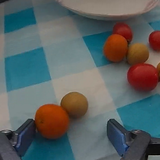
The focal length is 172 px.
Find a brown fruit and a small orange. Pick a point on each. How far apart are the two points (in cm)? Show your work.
Brown fruit: at (74, 104), depth ≈ 15.8 cm
Small orange: at (52, 120), depth ≈ 14.0 cm
Difference across the image ≈ 2.2 cm
Depth difference = 15.8 - 14.0 = 1.8 cm
Straight-line distance = √(difference across the image² + depth difference²) = √(2.2² + 1.8²) = 2.8 cm
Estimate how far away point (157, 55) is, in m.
0.21
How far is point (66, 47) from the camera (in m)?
0.23
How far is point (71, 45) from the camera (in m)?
0.23
